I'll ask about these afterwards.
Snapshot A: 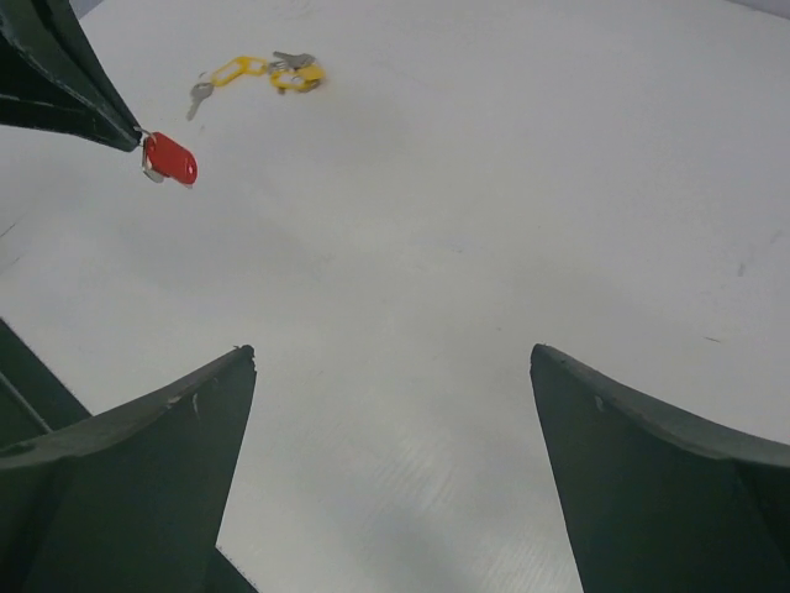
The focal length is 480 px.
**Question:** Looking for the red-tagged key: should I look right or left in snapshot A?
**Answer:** left

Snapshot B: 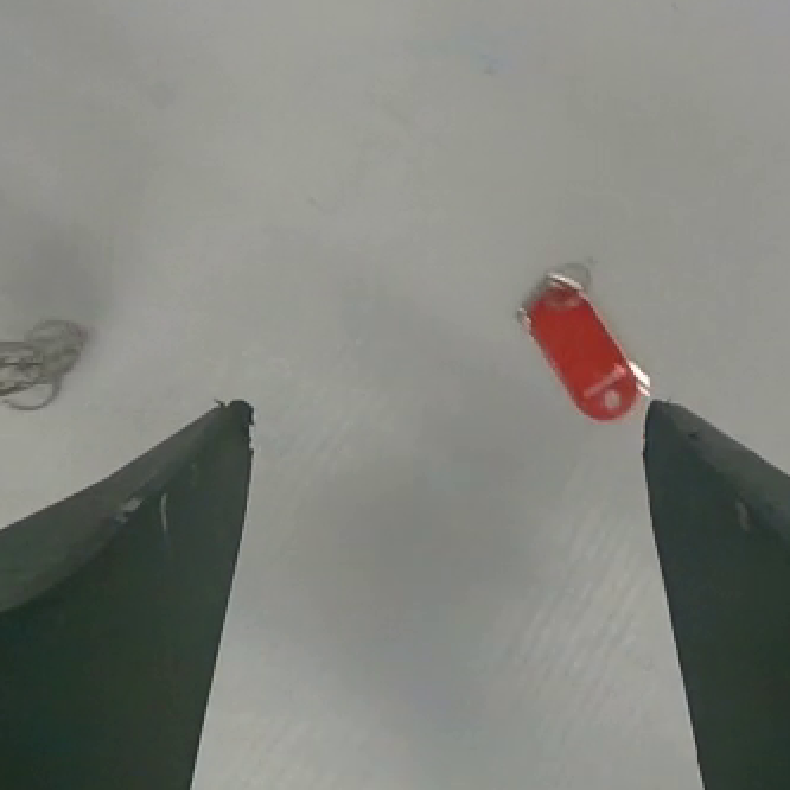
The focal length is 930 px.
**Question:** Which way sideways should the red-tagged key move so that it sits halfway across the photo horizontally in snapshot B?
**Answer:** left

